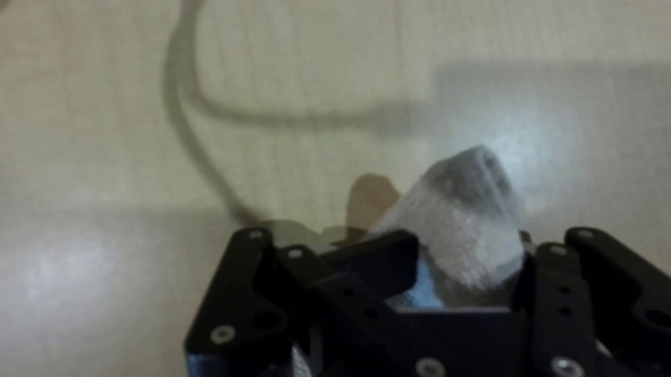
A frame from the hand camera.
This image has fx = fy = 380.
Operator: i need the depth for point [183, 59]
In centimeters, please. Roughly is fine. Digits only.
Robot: 14
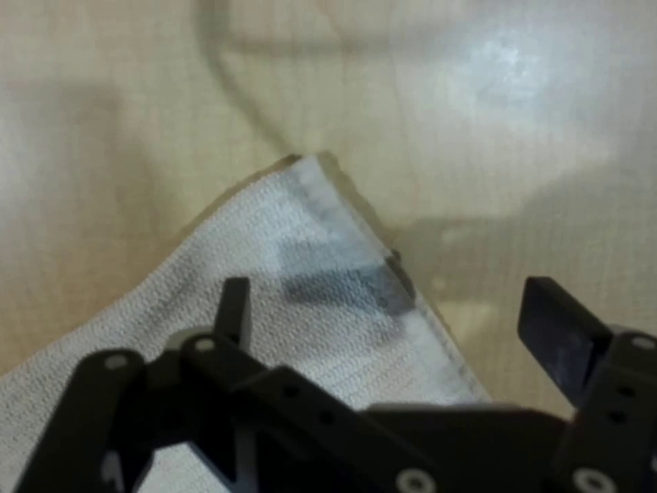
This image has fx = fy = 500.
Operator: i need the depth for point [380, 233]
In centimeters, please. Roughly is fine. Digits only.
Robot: 21
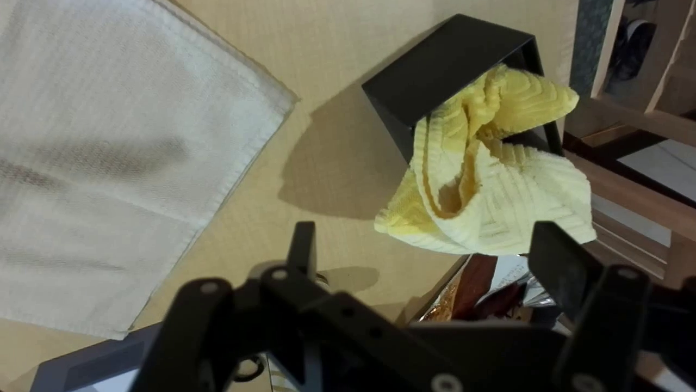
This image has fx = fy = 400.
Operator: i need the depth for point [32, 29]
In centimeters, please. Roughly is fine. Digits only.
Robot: 29
